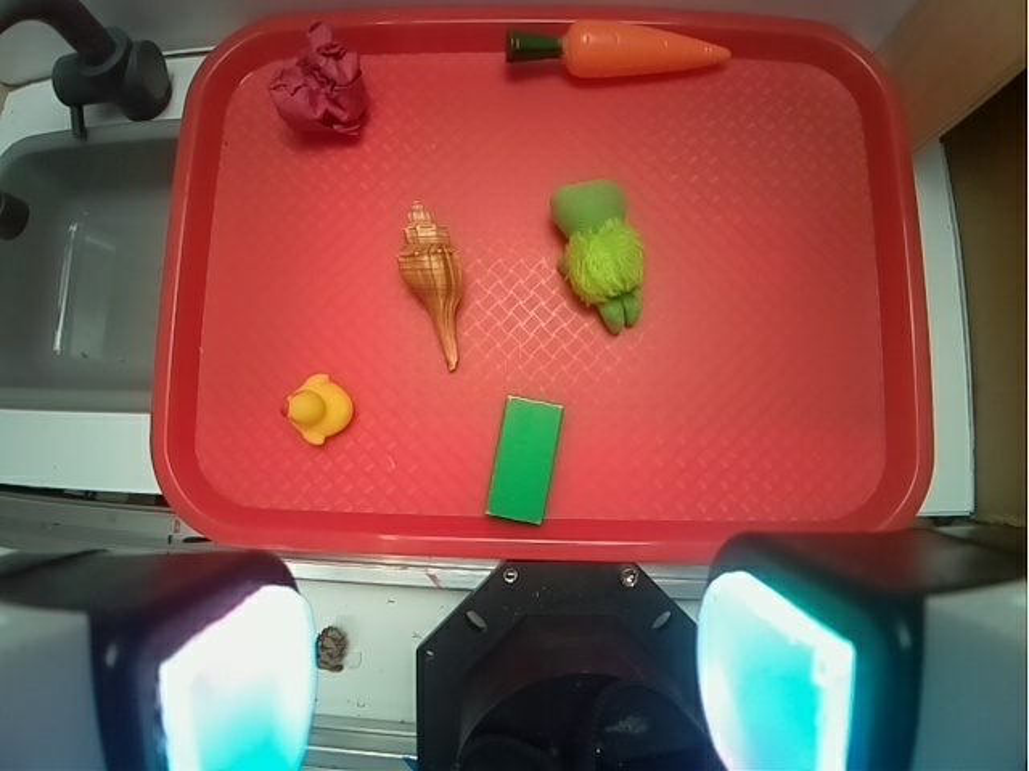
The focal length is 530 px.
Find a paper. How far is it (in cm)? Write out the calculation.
Location: (319, 89)
Endpoints: (297, 130), (355, 51)
Size in pixels = √((355 - 297)² + (130 - 51)²) = 98 px
Real size ≈ 5.2 cm
Distance = focal length × real size / size in pixels = 530 × 5.2 / 98 = 28.1 cm
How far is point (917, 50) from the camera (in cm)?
25.8
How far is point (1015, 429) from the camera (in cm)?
25.6
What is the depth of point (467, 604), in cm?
26.7
